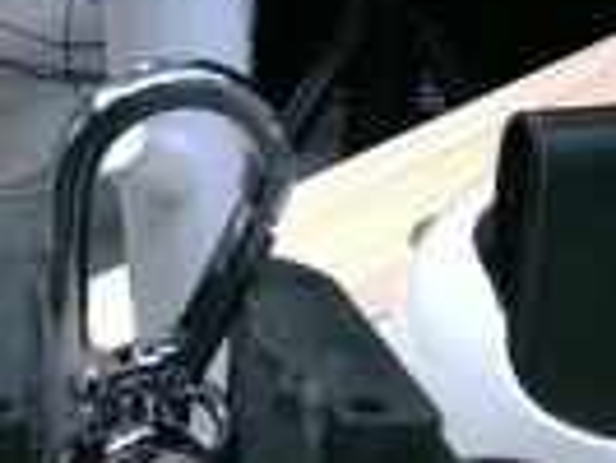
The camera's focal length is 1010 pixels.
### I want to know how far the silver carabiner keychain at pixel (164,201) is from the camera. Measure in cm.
Roughly 13.2 centimeters.

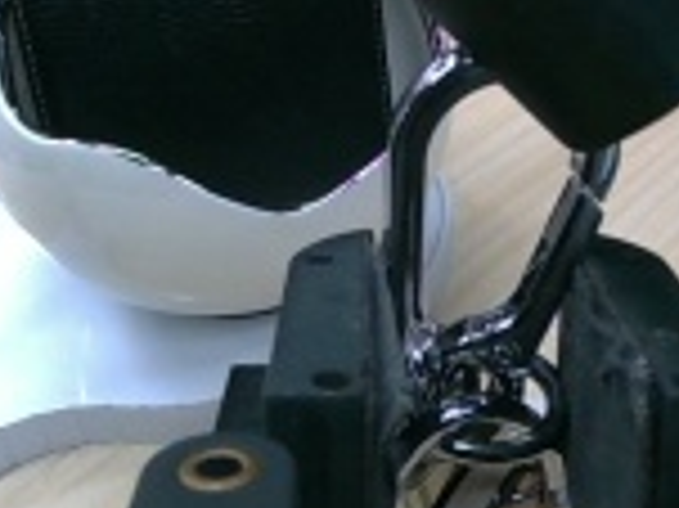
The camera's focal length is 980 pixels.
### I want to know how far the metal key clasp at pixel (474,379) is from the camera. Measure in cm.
Roughly 9.6 centimeters.

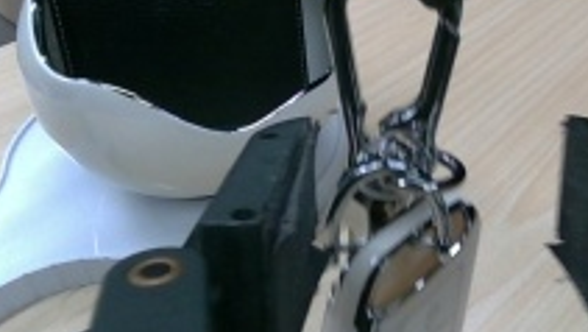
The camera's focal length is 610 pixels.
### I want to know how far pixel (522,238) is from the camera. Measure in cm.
Roughly 26.6 centimeters.

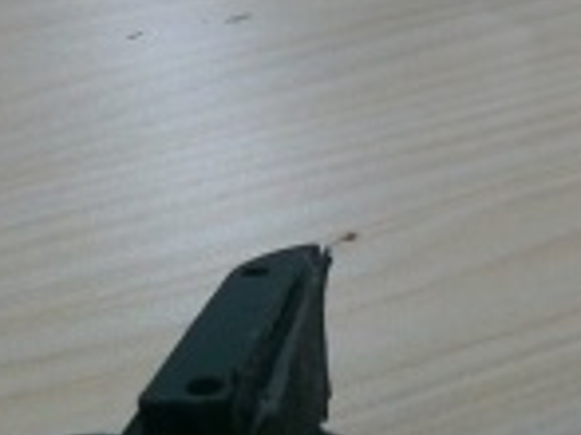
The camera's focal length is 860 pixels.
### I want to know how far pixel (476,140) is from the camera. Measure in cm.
Roughly 21.8 centimeters.

